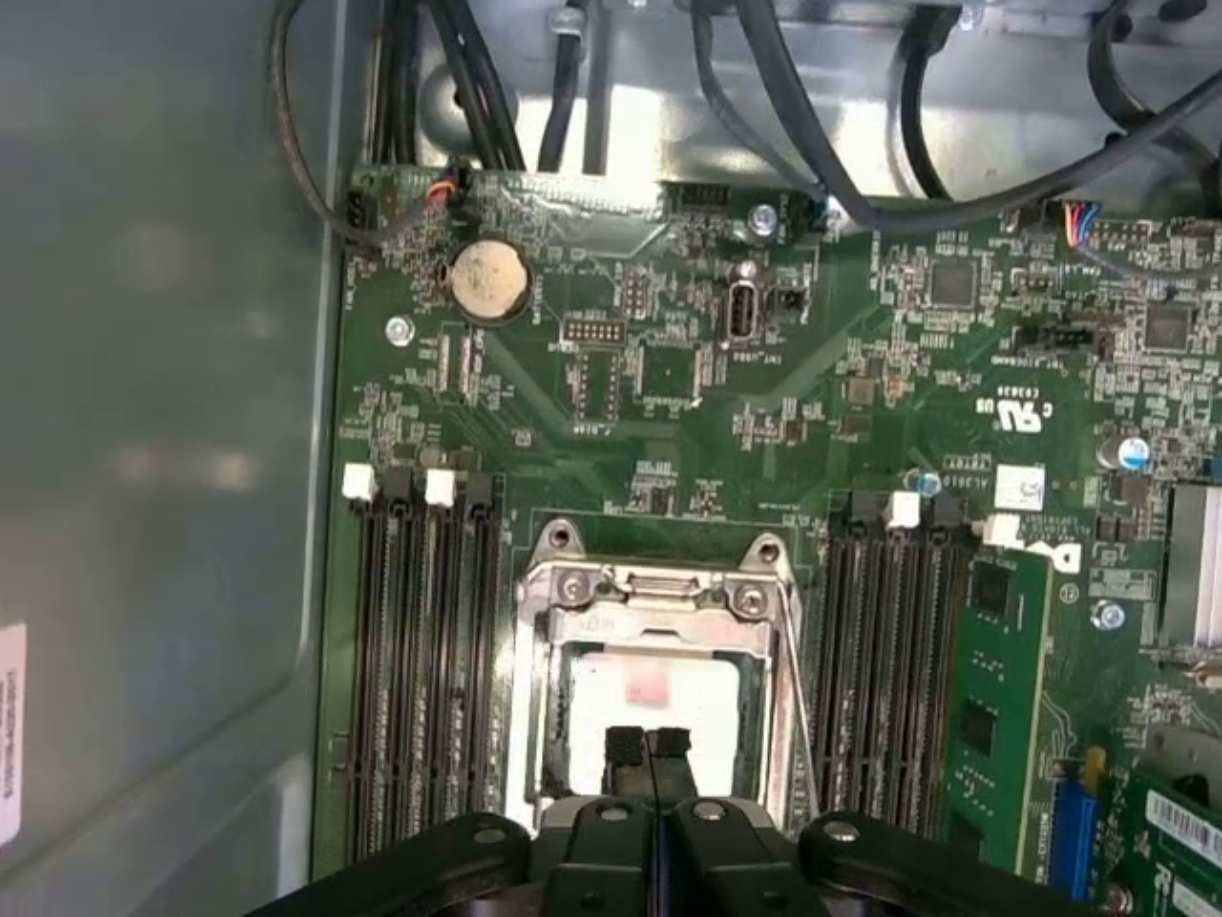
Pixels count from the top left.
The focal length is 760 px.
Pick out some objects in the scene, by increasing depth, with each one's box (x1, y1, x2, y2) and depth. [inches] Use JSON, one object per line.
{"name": "black cable", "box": [737, 0, 1222, 233], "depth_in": 5.8}
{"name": "black cable", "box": [269, 0, 428, 246], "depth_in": 6.5}
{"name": "black cable", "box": [1073, 243, 1222, 285], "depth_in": 7.3}
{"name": "black cable", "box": [1088, 0, 1222, 216], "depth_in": 7.4}
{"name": "blue connector", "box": [1048, 779, 1098, 902], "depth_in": 7.8}
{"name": "black memory slot", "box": [462, 481, 500, 812], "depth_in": 7.9}
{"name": "green motherboard", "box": [313, 174, 1222, 902], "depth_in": 7.9}
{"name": "black memory slot", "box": [414, 508, 449, 827], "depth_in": 8.0}
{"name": "black memory slot", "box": [349, 506, 388, 862], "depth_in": 8.0}
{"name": "black memory slot", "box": [388, 497, 424, 841], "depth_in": 8.0}
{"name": "black memory slot", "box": [432, 508, 468, 823], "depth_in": 8.0}
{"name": "black cable", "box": [897, 6, 962, 201], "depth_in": 8.1}
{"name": "black cable", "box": [441, 0, 527, 172], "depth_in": 8.2}
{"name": "black cable", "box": [428, 0, 502, 170], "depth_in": 8.2}
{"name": "black cable", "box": [370, 0, 399, 164], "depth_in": 8.4}
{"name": "black cable", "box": [691, 2, 823, 197], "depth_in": 8.4}
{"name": "black cable", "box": [537, 0, 584, 172], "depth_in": 8.4}
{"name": "black cable", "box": [390, 0, 420, 164], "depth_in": 8.4}

